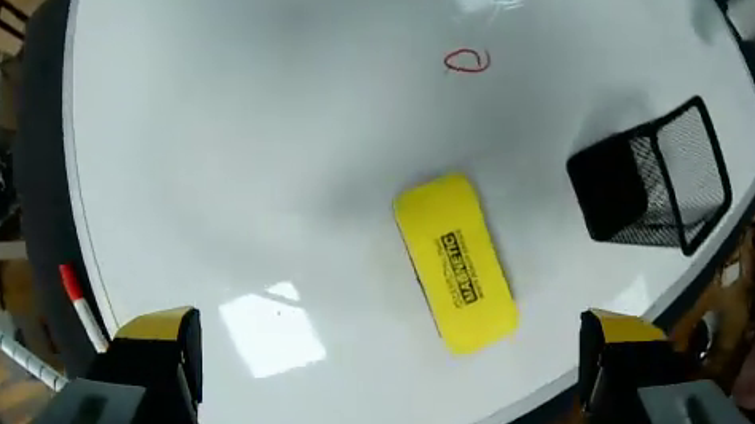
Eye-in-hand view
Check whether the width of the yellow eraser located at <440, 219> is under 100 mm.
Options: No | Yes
Yes
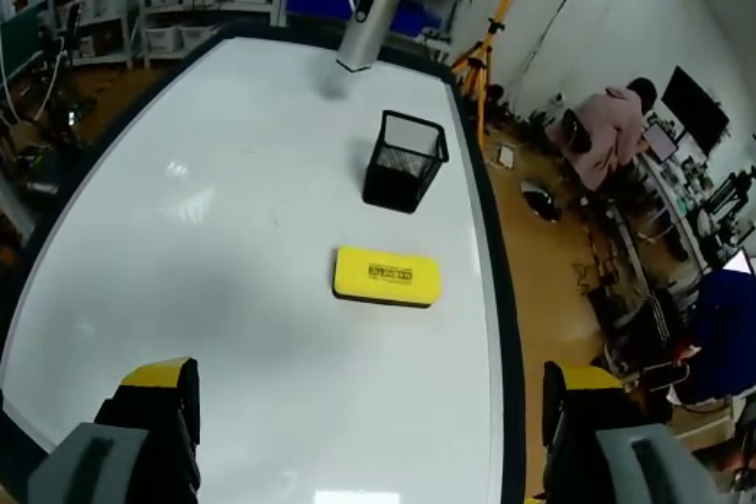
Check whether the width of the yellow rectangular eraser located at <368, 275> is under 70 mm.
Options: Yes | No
Yes
